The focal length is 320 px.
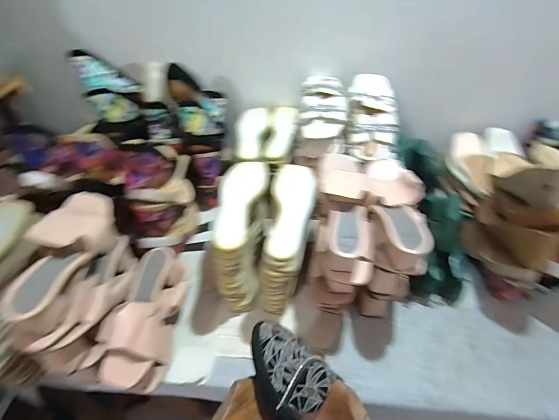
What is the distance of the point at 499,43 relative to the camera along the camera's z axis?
1.30 metres

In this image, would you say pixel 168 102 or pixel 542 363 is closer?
pixel 542 363

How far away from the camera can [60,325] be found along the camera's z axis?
0.48m

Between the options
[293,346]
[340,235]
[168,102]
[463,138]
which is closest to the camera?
[293,346]

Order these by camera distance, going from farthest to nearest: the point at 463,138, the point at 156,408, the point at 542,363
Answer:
the point at 156,408, the point at 463,138, the point at 542,363

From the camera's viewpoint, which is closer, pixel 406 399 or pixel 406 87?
pixel 406 399

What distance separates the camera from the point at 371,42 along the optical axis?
1.44m

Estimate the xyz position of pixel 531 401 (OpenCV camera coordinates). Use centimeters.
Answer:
(44.6, 33.8, 56.6)

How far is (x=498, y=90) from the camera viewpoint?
1.38m

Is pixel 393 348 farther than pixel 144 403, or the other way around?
pixel 144 403

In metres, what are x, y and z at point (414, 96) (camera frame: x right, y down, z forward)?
(0.660, -0.555, 1.568)

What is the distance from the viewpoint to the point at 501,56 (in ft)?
4.37

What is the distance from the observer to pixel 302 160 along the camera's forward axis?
0.79 m

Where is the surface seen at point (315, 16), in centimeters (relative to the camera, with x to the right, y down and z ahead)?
(13.4, -71.2, 118.3)

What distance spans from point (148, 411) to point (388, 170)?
127.0 centimetres

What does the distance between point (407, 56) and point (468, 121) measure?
41.0 centimetres

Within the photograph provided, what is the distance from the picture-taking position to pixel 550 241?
559 millimetres

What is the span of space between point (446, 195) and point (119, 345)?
817 mm

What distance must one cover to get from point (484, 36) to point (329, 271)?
136.8cm

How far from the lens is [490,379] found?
1.957 ft

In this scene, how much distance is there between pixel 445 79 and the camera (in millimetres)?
1505

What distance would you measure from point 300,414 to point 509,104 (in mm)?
1538

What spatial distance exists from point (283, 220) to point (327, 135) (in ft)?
0.81
